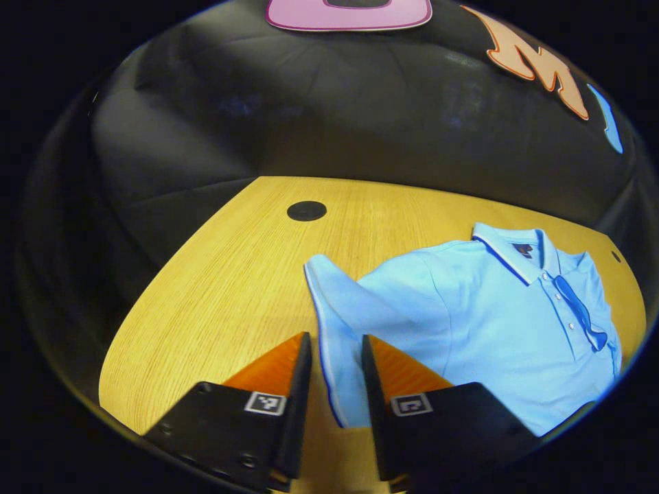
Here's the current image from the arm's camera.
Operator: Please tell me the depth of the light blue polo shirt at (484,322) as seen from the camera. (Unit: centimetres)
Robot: 14.3 centimetres, roughly.
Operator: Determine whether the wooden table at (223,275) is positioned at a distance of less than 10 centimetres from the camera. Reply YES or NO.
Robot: NO
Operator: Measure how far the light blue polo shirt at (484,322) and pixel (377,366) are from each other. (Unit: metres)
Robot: 0.119 metres or so.
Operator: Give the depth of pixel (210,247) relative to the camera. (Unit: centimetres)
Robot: That's 22.0 centimetres.
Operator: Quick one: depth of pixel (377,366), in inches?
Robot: Somewhere near 3.7 inches.
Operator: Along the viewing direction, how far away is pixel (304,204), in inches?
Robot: 12.0 inches, roughly.
